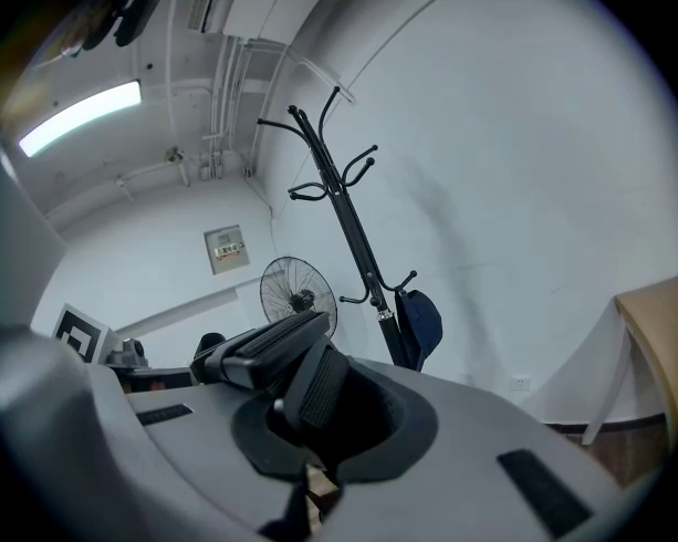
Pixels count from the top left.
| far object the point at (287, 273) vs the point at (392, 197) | point at (287, 273) |
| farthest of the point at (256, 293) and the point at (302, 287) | point at (256, 293) |
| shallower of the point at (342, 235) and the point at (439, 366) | point at (439, 366) |
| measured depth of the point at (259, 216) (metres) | 2.22 |
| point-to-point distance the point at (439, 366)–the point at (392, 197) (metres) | 0.97 |
